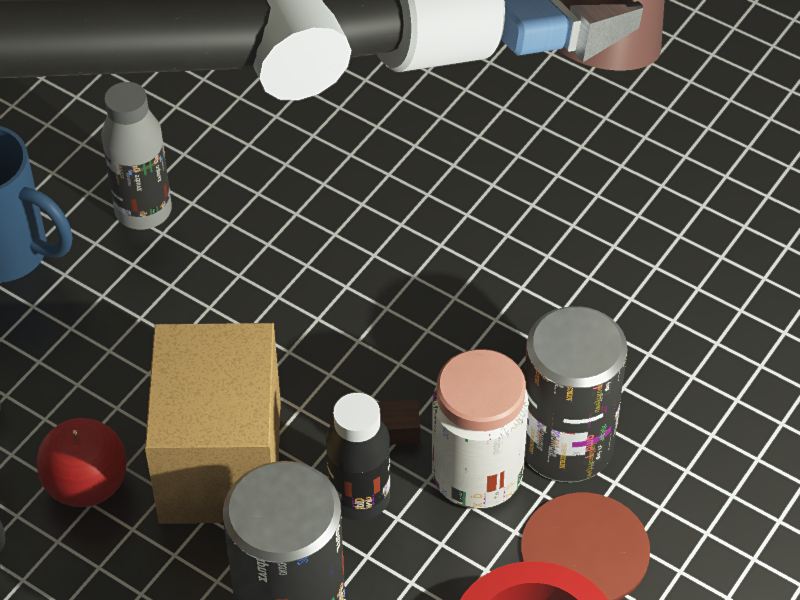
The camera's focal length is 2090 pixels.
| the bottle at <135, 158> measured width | 4 cm |
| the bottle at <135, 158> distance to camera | 153 cm |
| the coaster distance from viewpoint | 142 cm |
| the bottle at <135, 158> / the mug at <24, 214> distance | 9 cm |
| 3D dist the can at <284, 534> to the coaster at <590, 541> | 23 cm |
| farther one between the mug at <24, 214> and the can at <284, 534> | the mug |
